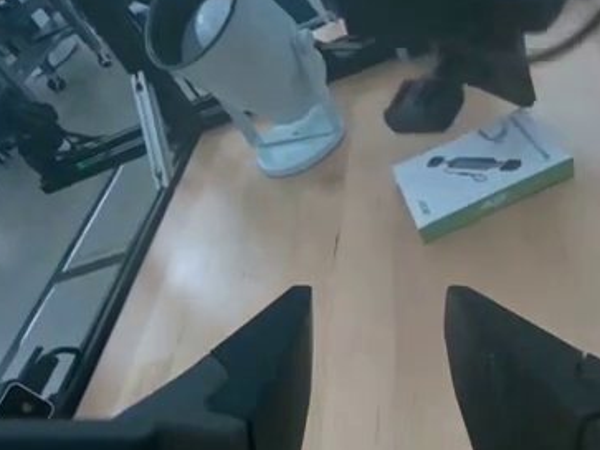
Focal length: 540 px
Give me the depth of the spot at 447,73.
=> 33.6cm
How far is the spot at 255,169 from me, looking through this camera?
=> 58.9cm
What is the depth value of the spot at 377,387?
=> 32.0cm
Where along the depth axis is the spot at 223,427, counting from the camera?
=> 5.6cm
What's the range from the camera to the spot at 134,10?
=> 64.4cm
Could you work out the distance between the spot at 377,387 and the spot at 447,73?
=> 20.0cm
